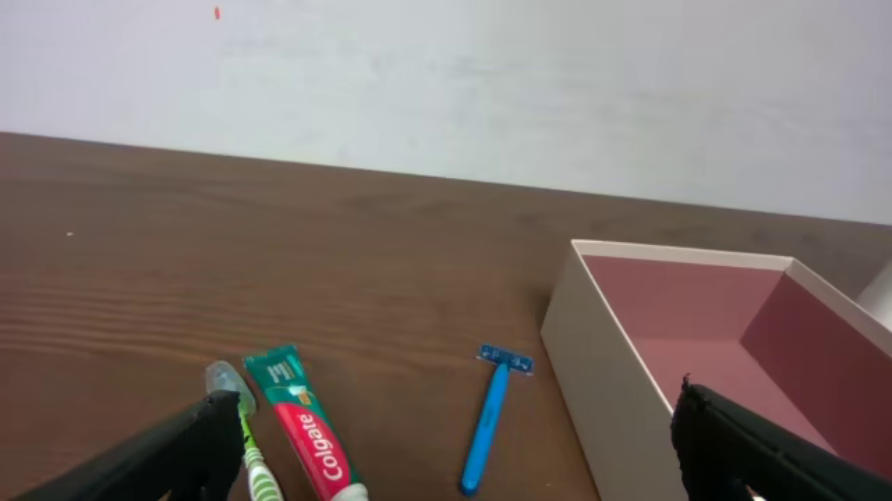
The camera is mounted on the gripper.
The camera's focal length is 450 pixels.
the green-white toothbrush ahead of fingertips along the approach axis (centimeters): 13.2
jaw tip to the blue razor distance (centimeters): 24.7
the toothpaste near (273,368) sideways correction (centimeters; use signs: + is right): -11.2
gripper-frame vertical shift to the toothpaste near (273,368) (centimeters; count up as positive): -12.1
